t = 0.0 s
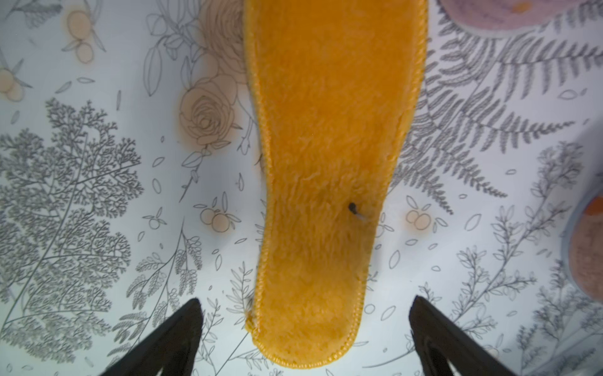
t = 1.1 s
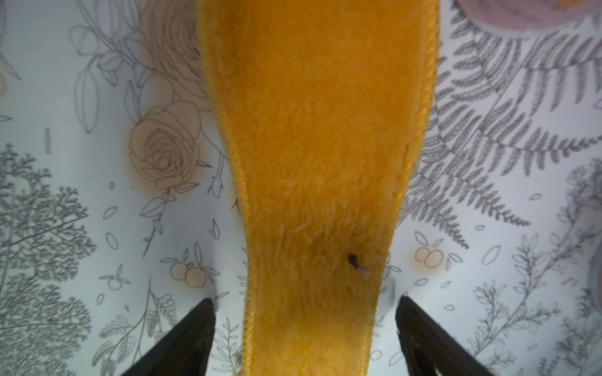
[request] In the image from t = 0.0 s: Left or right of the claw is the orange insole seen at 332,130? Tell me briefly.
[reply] Right, judging by the image.
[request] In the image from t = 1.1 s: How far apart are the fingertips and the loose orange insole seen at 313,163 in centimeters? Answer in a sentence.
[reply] It measures 6.2 centimeters.
